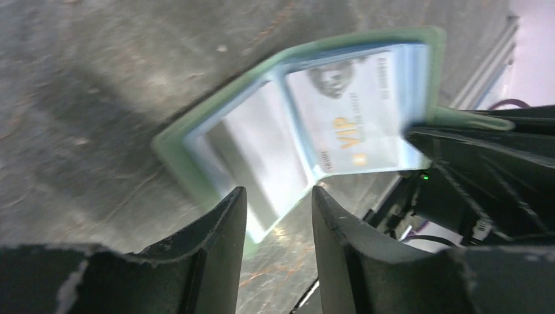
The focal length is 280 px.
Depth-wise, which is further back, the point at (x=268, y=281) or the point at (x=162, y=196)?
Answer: the point at (x=268, y=281)
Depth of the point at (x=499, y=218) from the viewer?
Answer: ~6.1 inches
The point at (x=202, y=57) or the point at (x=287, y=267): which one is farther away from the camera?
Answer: the point at (x=287, y=267)
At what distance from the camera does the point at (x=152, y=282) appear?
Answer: ~1.8 inches
